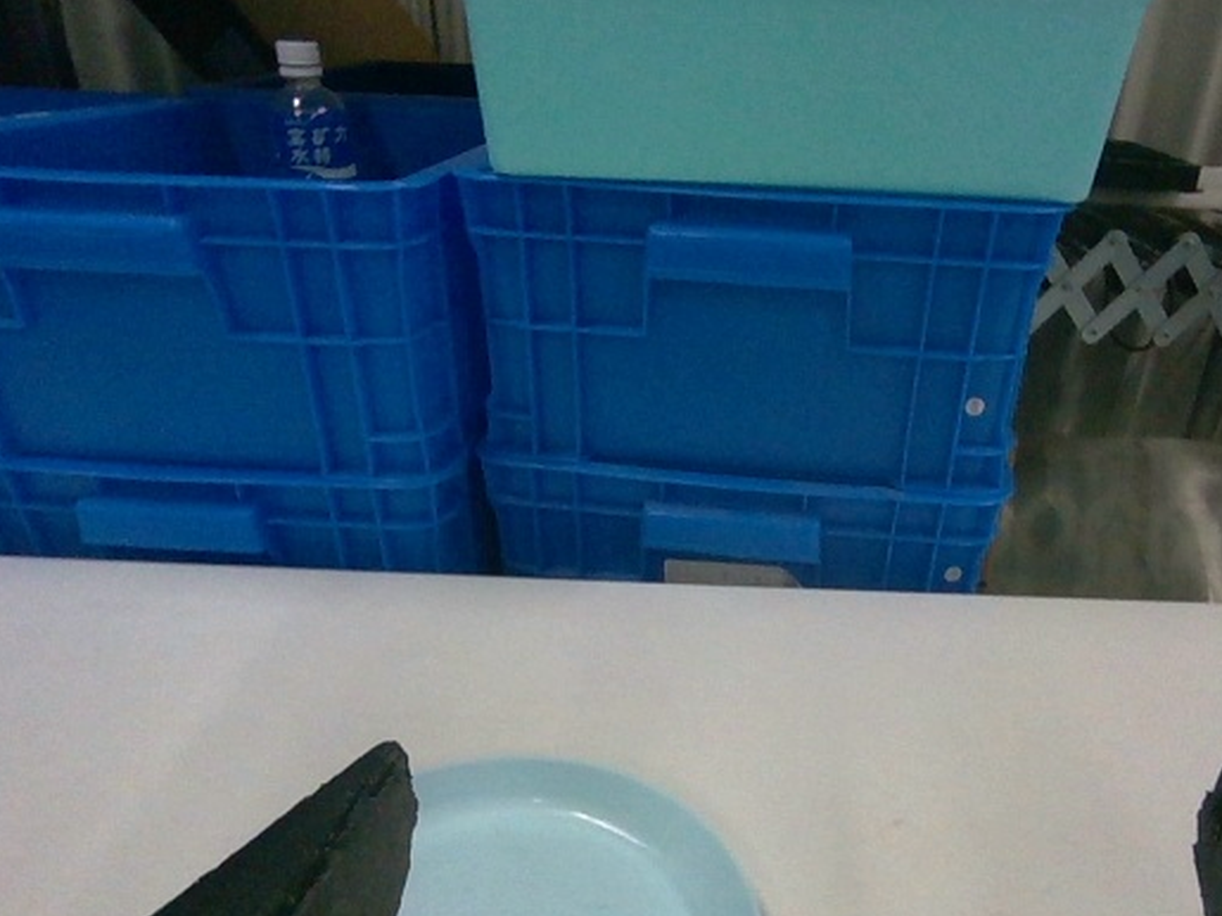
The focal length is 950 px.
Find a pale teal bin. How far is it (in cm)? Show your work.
Position in the image: (800, 74)
Endpoints: (480, 90), (1118, 90)
Span in the image = 1118 − 480 = 638 px
Physical span ≈ 29.9 cm
Depth = focal length × physical span ÷ span in the image = 950 × 29.9 ÷ 638 = 44.5 cm
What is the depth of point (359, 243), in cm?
45.8
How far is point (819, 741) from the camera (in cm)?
43.3
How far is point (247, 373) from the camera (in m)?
0.496
